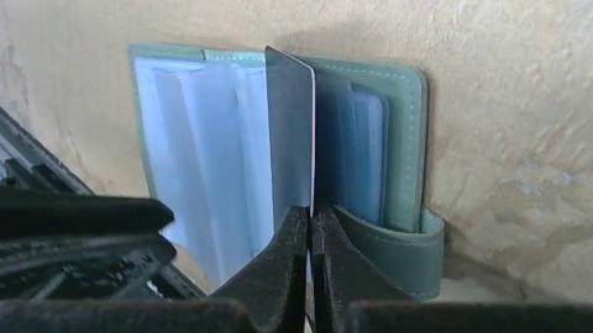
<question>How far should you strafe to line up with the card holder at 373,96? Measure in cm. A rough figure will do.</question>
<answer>Right 2 centimeters</answer>
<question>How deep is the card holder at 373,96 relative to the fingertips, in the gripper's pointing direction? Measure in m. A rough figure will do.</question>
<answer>0.02 meters</answer>
